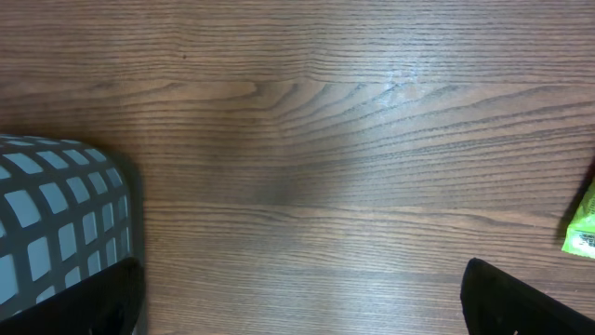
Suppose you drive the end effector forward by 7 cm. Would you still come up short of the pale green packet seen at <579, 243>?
Yes.
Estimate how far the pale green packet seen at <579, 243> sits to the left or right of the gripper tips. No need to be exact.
Right 0.26 m.
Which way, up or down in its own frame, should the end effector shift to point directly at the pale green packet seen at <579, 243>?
Down.
